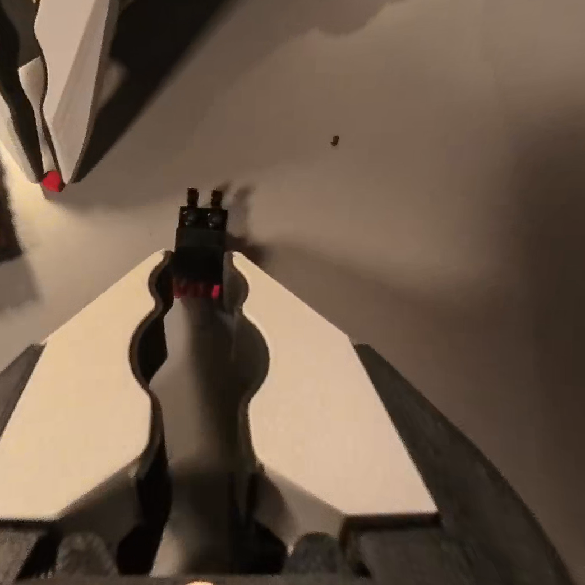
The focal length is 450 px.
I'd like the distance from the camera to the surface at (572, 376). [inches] 5.9 inches.
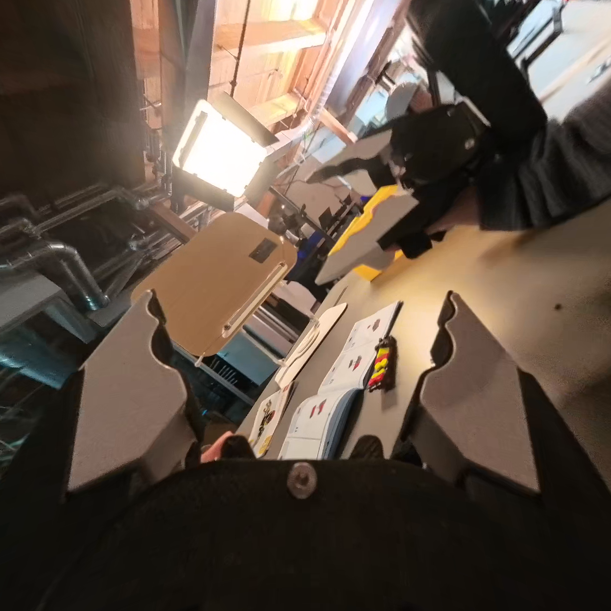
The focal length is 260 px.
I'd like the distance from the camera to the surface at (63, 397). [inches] 2.7 inches.
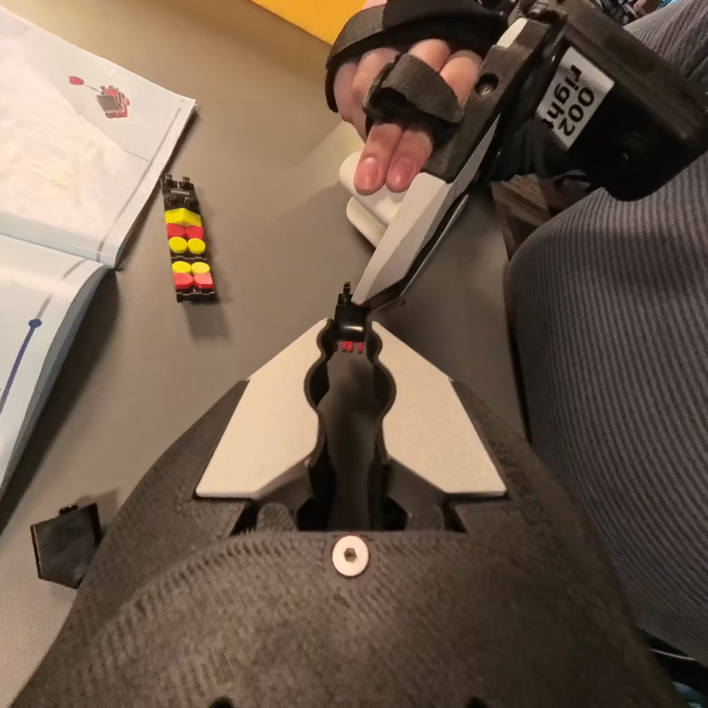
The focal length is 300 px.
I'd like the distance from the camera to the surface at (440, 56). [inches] 5.4 inches.
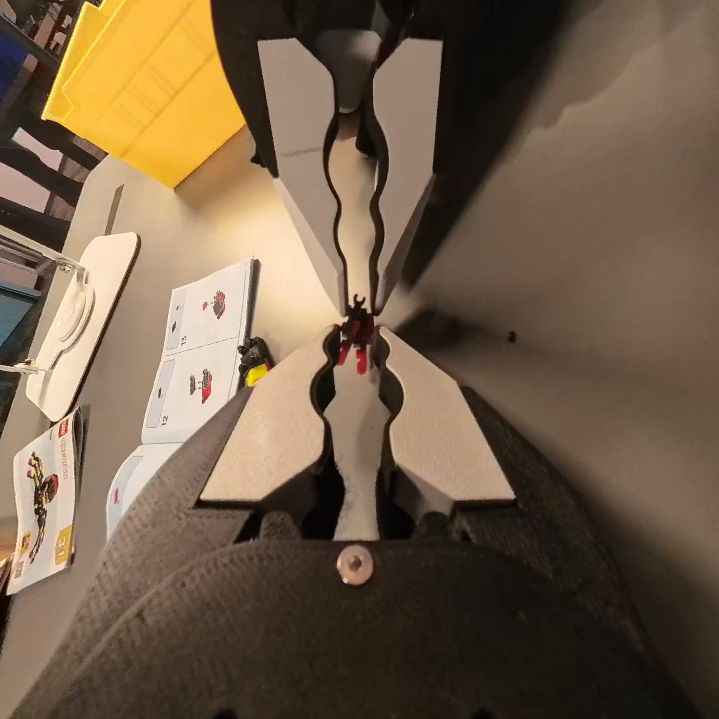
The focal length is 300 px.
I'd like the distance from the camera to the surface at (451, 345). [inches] 5.5 inches.
